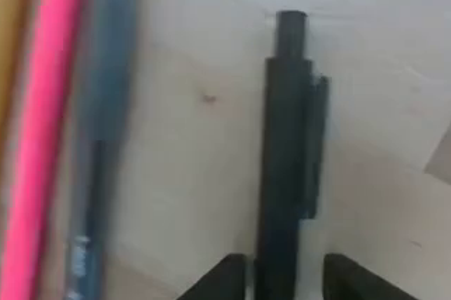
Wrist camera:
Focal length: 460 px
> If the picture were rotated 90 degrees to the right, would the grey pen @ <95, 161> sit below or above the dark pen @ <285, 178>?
above
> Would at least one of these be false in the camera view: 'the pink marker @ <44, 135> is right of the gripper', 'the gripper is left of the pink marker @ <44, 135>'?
yes
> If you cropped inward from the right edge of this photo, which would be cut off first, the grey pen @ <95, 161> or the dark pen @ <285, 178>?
the dark pen
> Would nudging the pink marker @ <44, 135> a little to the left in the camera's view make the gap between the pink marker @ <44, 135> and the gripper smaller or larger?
larger
